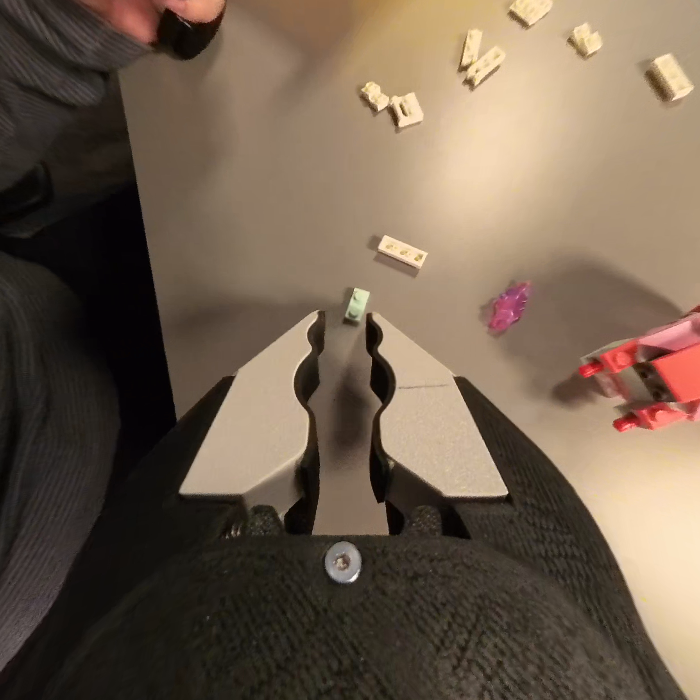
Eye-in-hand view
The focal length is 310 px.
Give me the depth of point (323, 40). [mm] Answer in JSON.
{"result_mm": 188}

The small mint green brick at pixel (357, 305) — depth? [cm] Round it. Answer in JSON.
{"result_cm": 16}

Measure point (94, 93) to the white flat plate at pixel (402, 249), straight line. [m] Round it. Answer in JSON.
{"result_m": 0.22}

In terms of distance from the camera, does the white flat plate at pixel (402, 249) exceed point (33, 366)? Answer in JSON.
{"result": false}

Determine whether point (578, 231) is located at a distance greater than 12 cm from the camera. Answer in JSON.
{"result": true}

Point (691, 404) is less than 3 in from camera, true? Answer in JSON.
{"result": false}

